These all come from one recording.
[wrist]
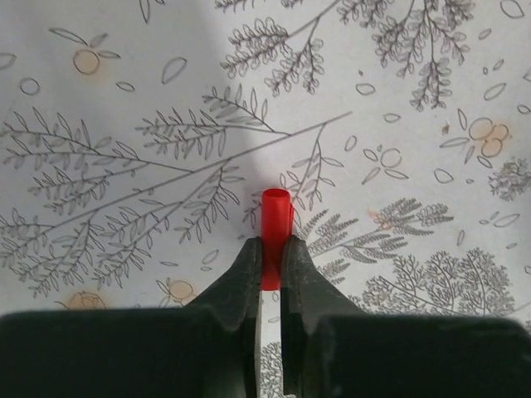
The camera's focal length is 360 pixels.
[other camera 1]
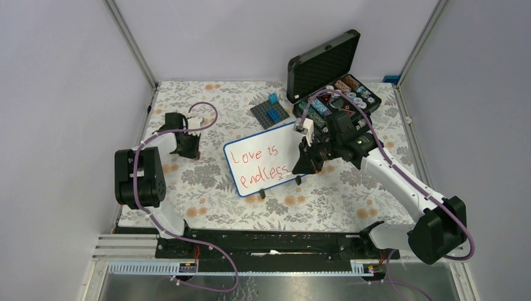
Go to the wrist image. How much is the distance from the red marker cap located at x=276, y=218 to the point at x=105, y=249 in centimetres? 7.5
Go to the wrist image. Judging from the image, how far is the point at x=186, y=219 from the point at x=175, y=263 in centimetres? 2.2
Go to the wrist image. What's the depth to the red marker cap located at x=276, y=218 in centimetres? 13.6
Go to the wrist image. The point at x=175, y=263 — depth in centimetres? 15.6
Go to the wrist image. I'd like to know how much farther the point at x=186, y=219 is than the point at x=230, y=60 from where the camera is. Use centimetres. 2.2
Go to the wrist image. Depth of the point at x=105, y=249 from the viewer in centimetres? 15.3
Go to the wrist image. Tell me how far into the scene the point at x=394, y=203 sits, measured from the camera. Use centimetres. 14.7
